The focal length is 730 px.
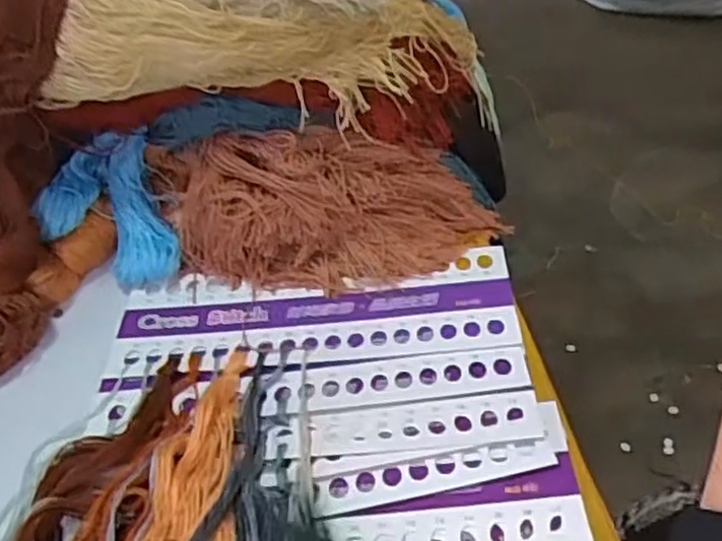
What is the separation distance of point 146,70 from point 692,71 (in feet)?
4.162

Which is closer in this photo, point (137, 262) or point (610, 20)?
point (137, 262)

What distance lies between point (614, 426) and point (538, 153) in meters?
0.530

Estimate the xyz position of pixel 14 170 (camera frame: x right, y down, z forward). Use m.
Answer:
(-0.202, -0.059, 0.425)

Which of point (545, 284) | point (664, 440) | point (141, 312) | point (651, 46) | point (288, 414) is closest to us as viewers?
point (288, 414)

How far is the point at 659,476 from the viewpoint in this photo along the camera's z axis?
927 millimetres

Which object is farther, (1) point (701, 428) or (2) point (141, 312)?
(1) point (701, 428)

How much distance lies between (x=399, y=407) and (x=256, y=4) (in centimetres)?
23.6

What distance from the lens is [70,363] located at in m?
0.432

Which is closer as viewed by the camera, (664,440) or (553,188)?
(664,440)

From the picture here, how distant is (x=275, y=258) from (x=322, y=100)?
0.101 meters

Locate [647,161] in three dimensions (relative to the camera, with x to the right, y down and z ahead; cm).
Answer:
(51.6, -19.6, 130.1)

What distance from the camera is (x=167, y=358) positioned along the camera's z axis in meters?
0.424

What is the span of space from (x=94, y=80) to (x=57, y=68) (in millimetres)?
22

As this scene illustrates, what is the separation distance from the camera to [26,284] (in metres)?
0.447

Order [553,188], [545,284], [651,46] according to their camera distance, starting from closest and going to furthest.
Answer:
[545,284] < [553,188] < [651,46]

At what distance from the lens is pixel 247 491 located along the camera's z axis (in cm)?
35.0

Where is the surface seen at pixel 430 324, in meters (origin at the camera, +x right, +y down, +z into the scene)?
(0.040, 0.031, 0.418)

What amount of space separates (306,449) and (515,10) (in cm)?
133.8

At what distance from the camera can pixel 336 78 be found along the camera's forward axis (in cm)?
43.5

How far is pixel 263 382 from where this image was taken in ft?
1.330

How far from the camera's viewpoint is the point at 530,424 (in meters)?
0.367

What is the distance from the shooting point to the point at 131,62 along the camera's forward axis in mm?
406
